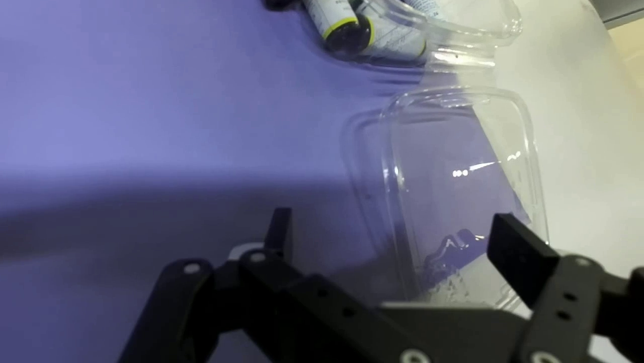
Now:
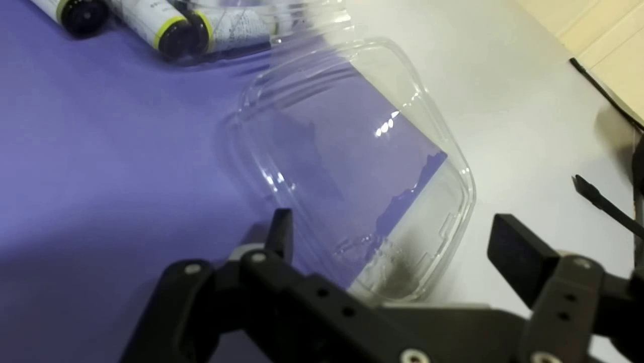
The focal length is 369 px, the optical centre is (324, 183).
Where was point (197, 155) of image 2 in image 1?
[327, 139]
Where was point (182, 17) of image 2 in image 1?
[355, 18]
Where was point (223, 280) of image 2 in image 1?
on the gripper
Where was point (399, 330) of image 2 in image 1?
on the gripper
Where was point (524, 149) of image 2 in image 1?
[608, 245]
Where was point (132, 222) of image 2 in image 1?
[266, 175]
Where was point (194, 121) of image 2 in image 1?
[332, 109]
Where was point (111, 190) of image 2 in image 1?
[259, 143]
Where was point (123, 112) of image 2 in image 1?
[283, 82]
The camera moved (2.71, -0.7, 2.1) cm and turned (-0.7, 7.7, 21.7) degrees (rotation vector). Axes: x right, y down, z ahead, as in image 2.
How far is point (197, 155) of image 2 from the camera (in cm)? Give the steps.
Match in image 1: (327, 139)
Lens distortion: small
Without the rotation = (327, 139) rotated by (0.7, -7.7, -21.7) degrees = (261, 145)
Shift in x = 261 - 197 = 64 px
Pixels from centre = 261 - 324 = -63 px
Depth = (focal length * move right - pixels from centre * move ahead) / shift = (369 * 2.71 - (-63) * 2.1) / 64 = (999.99 - (-132.3)) / 64 = 1132.29 / 64 = 17.7 cm
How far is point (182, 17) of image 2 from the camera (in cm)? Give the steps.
Match in image 1: (355, 18)
Lens distortion: small
Without the rotation = (355, 18) rotated by (0.7, -7.7, -21.7) degrees = (242, 21)
Shift in x = 242 - 182 = 60 px
Pixels from centre = 242 - 324 = -82 px
Depth = (focal length * move right - pixels from centre * move ahead) / shift = (369 * 2.71 - (-82) * 2.1) / 60 = (999.99 - (-172.2)) / 60 = 1172.19 / 60 = 19.5 cm
